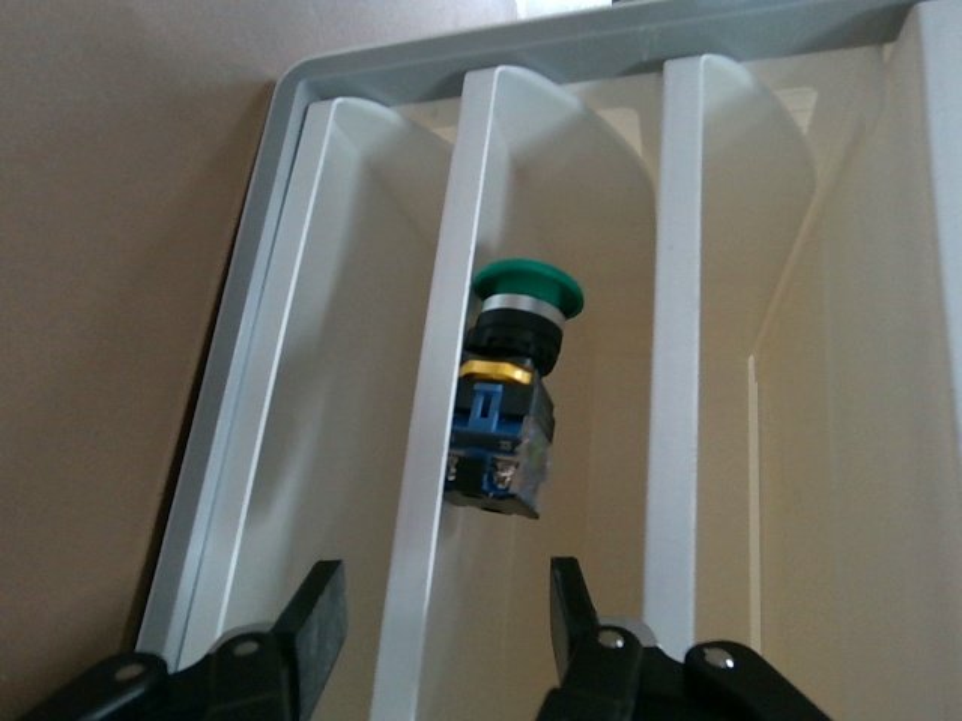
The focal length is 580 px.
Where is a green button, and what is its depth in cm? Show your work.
Position in the image: (508, 386)
Endpoints: (491, 512), (533, 260)
Size in the image = √((533 − 491)² + (512 − 260)²) = 255 px
Actual size ≈ 7.8 cm
Depth = focal length × actual size / size in the image = 580 × 7.8 / 255 = 17.7 cm
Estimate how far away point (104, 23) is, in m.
0.16
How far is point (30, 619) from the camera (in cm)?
14.6
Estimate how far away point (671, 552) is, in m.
0.14
